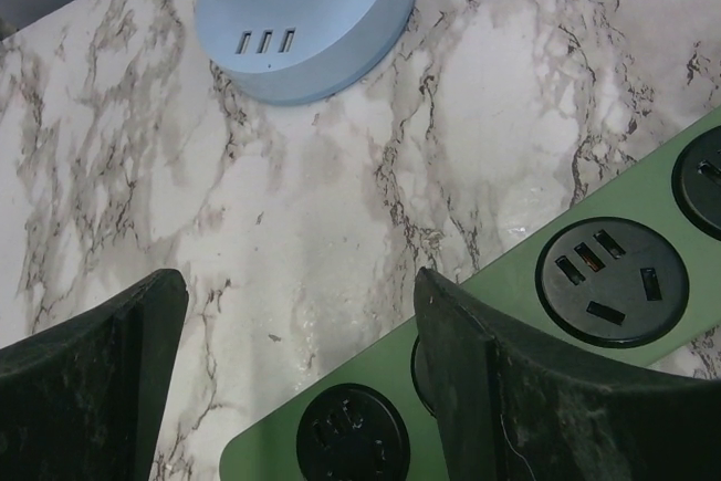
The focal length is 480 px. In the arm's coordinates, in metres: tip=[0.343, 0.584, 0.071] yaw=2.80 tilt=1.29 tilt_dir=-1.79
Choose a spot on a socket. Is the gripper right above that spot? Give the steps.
Socket: pixel (613, 279)
Where the gripper would land: (351, 310)
Offset right in the image ≈ 0.088 m
Offset up in the image ≈ -0.006 m, ignoring height (the point only appears above the landing spot because of the viewpoint)
Image right, in the arm's axes = (cos(yaw), sin(yaw)) = (cos(2.80), sin(2.80)) = (-0.942, 0.335)
Image up, in the arm's axes = (-sin(yaw), cos(yaw)) = (-0.335, -0.942)
Move = offset right × image right + offset up × image up = 0.088 × (-0.942, 0.335) + (-0.006) × (-0.335, -0.942) = (-0.081, 0.035) m
Target = tip + move = (0.343, 0.584) + (-0.081, 0.035) = (0.262, 0.619) m
Distance to move = √((-0.081)² + 0.035²) = 0.088 m
Lined up (within 0.02 m)? 0.088 ≥ 0.02, so no
